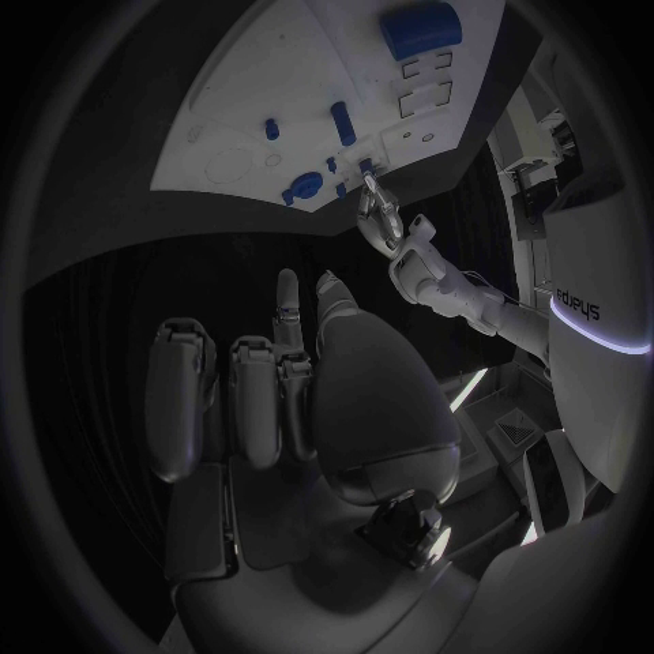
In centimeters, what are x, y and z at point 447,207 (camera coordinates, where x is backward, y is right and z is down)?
(-105.3, 91.1, -69.2)

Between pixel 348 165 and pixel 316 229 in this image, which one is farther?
pixel 316 229

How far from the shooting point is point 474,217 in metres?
1.00

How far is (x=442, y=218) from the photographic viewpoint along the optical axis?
107.8cm

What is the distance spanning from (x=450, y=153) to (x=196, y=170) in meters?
0.49

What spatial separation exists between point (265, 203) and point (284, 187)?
0.06 m

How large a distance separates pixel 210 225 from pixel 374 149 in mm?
328

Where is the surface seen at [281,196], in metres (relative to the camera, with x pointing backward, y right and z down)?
(-0.323, -0.083, -0.205)

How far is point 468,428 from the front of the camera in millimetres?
1790

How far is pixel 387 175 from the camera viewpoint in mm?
369

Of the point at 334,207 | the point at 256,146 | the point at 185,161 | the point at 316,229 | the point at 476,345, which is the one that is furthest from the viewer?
the point at 476,345

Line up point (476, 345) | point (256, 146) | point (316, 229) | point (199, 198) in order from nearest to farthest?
point (256, 146) → point (199, 198) → point (316, 229) → point (476, 345)

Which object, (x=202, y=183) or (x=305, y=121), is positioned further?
(x=202, y=183)

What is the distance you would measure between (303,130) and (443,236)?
4.396 ft

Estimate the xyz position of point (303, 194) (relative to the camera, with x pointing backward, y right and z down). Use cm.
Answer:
(-30.8, -3.8, -19.7)

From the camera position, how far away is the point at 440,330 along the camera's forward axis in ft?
3.73

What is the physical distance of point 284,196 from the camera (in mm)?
309

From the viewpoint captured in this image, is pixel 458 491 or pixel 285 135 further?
pixel 458 491

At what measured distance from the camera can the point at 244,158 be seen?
0.604ft

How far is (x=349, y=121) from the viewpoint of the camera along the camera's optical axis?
5.56 inches

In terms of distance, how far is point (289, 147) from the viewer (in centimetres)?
18.5

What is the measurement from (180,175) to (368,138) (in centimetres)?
26.4

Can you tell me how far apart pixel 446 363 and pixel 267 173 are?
57.17 inches
